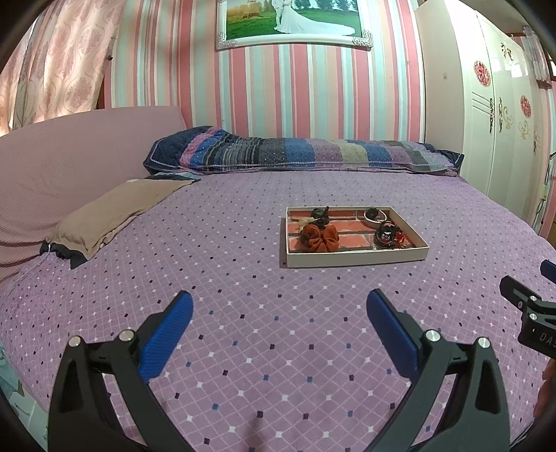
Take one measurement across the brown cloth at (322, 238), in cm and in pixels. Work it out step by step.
Real span ≈ 7.5 cm
Opposite edges: (304, 238), (338, 238)
Apparent span = 338 - 304 = 34 px
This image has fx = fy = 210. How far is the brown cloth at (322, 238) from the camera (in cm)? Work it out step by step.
Distance from the camera = focal length · real span / apparent span = 210 · 7.5 / 34 = 46.3 cm
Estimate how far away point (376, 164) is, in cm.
115.4
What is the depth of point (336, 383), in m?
0.207
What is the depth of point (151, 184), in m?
0.930
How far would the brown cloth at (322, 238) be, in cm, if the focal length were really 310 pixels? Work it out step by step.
Distance from the camera = focal length · real span / apparent span = 310 · 7.5 / 34 = 68.4 cm
